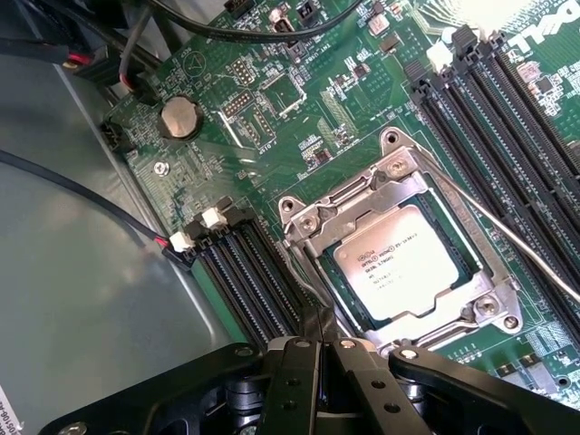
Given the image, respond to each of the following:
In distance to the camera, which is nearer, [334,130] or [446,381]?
[446,381]

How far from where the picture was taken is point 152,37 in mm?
198

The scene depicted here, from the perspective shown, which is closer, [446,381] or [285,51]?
[446,381]

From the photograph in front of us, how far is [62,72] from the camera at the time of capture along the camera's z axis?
185 millimetres

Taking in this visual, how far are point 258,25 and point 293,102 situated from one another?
4.1 cm

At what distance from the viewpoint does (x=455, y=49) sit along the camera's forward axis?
135mm

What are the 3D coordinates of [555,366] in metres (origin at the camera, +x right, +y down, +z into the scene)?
(0.112, 0.061, 0.149)

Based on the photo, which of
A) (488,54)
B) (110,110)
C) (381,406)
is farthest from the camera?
(110,110)

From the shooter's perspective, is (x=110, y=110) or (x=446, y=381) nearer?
(x=446, y=381)

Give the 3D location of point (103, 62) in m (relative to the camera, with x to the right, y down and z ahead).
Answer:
(-0.080, -0.069, 0.152)

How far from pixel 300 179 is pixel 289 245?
0.031 m

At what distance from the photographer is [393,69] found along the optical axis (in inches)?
6.08

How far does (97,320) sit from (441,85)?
0.526ft

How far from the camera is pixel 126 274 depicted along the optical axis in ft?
0.497

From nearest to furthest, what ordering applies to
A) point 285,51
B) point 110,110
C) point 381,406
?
point 381,406 < point 285,51 < point 110,110

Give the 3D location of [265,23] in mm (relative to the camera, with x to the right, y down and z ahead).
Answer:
(-11, -94, 167)

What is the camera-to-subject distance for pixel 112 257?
0.492ft

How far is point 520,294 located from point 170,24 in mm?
219

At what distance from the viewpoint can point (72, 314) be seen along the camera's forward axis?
0.119 m

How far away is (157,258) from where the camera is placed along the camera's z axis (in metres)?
0.174

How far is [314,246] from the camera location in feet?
0.531

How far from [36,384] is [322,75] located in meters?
0.155

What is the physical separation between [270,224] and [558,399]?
0.146 m
